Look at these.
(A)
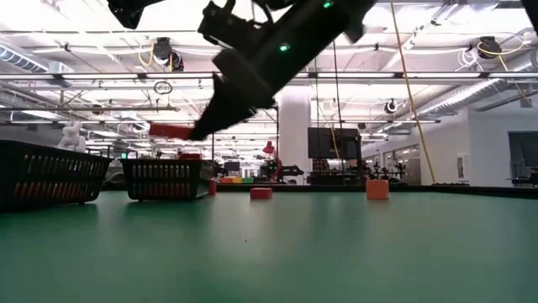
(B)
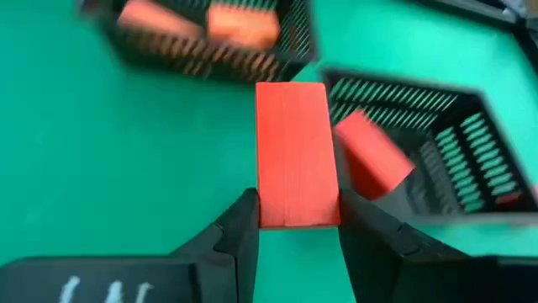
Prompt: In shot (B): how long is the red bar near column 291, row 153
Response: About 0.06 meters

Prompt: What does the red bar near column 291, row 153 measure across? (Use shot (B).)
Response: About 0.03 meters

